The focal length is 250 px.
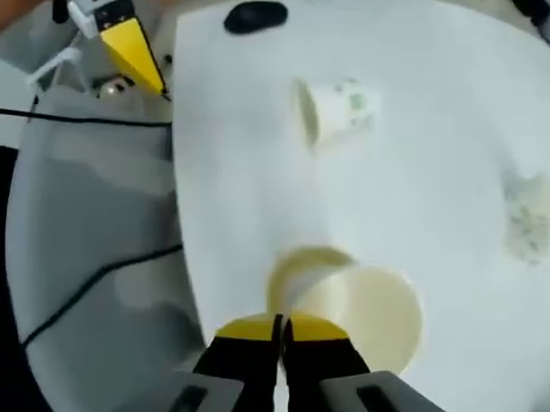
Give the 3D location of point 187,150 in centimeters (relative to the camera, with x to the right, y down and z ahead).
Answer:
(-10.4, -6.5, 28.3)

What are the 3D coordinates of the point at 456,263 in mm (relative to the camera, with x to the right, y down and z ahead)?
(223, 71, 244)

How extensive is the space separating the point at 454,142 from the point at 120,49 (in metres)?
0.369

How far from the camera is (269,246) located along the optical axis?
0.259 meters

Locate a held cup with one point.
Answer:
[356, 314]

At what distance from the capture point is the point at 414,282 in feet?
0.804

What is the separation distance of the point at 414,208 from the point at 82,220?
0.354 metres

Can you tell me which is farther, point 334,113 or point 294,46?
point 294,46

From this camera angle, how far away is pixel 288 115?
28.5cm

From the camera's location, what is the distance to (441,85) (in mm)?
288

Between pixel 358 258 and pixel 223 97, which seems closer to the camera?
pixel 358 258

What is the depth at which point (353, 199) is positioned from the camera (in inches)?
10.39

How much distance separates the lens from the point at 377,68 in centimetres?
29.5

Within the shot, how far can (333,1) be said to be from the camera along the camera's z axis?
326mm

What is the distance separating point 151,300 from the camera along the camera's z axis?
0.248 m

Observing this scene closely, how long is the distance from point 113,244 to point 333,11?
0.465 m

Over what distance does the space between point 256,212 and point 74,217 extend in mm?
191
